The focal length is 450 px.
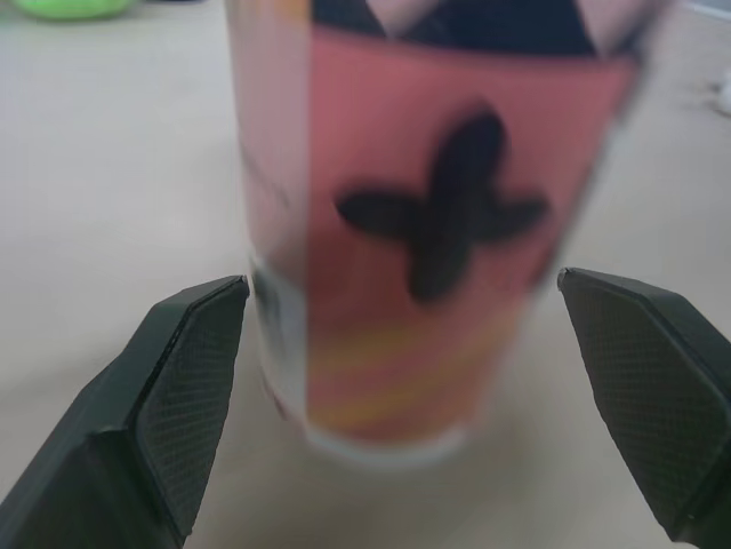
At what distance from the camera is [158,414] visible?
6.0 centimetres

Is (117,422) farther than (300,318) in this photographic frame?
No

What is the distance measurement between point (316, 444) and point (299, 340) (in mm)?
31

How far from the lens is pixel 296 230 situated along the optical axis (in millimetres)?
77

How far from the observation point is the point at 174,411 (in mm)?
65

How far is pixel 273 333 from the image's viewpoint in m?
0.095

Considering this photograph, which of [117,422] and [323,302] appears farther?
[323,302]

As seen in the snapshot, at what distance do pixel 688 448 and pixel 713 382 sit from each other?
10 mm

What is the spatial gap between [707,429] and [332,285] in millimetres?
59

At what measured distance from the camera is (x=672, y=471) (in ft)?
0.215

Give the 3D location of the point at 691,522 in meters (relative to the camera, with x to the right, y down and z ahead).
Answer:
(0.046, 0.035, 0.063)

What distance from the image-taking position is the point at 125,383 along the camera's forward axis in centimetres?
6.0

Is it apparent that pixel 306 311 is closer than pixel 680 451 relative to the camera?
No

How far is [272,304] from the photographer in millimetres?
92

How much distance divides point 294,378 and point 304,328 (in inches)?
0.56

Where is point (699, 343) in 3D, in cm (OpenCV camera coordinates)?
(4.8, 1.0, 6.4)

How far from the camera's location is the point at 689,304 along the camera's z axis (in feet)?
0.237

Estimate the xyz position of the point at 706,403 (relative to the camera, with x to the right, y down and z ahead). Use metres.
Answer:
(0.045, 0.018, 0.059)

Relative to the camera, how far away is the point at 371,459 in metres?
0.105
